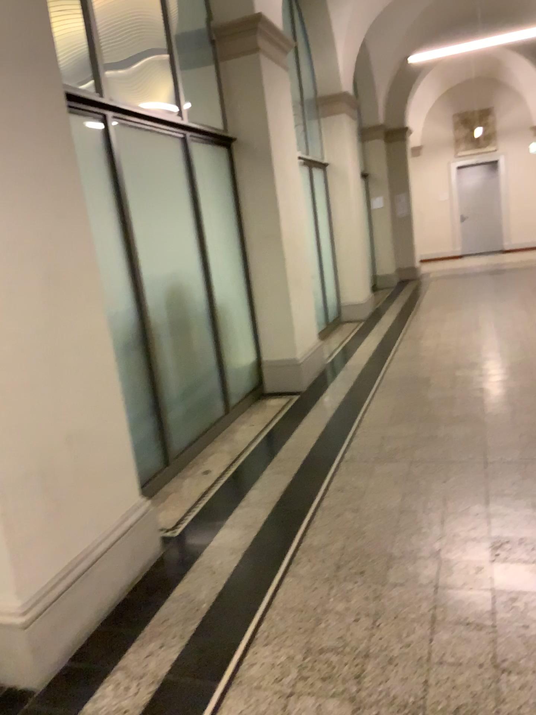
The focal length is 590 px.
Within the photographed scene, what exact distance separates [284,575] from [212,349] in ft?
7.20

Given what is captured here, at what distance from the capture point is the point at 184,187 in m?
4.10

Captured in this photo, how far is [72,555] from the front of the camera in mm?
2232

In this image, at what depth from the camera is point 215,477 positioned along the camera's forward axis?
11.8 feet

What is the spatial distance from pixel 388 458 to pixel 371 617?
149 centimetres

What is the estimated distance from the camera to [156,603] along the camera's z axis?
2.39 m

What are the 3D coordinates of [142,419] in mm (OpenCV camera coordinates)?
(-712, 396, 3404)

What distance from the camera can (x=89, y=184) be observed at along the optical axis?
10.2 ft

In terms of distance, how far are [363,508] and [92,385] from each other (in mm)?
1462

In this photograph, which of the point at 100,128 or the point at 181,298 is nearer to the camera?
the point at 100,128

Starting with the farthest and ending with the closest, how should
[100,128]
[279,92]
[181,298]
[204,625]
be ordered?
[279,92], [181,298], [100,128], [204,625]

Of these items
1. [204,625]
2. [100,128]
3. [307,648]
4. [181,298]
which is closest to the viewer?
[307,648]

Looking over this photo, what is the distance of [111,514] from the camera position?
250 cm

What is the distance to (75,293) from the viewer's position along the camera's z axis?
2357 mm

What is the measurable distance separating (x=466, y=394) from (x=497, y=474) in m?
1.46

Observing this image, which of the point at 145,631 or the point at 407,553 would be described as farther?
the point at 407,553

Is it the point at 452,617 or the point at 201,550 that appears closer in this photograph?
the point at 452,617

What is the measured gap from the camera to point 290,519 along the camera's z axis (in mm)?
2973

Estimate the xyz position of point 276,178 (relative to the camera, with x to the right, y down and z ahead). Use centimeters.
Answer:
(8, -143, 500)

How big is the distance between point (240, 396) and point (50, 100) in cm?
299

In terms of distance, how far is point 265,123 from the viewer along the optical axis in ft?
16.0

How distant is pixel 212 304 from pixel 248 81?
1927 millimetres

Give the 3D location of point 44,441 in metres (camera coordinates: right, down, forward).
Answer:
(-0.80, 0.33, 2.14)
